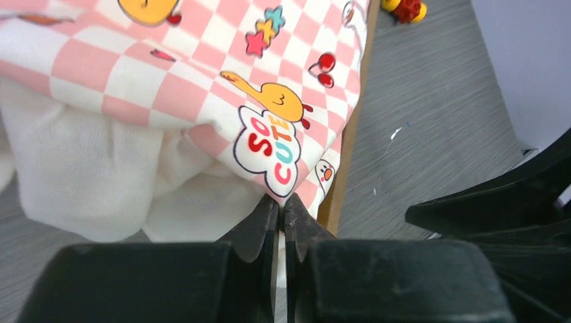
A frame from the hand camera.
Ranking pixel (320, 191) and pixel (547, 117) by depth, the farther comes out as pixel (547, 117).
Pixel (322, 298) sits 0.031 m from the camera.
Between pixel (536, 180) and pixel (436, 118), the one that comes first in depth is pixel (536, 180).
Of pixel (415, 91) and pixel (488, 28), the one nearer the lens is pixel (415, 91).
distance from pixel (547, 117) to pixel (436, 118) is roughly 0.254 m
